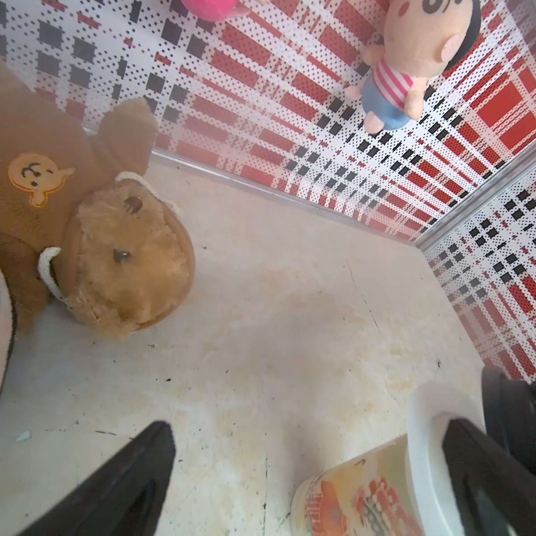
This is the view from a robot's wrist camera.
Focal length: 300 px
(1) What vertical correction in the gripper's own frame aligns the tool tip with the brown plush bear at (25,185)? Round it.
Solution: Up 4 centimeters
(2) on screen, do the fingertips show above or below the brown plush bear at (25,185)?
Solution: Below
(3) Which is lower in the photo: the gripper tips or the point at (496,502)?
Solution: The point at (496,502)
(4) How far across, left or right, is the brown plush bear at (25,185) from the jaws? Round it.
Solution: Left 21 centimeters
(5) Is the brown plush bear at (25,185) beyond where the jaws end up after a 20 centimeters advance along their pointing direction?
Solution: No
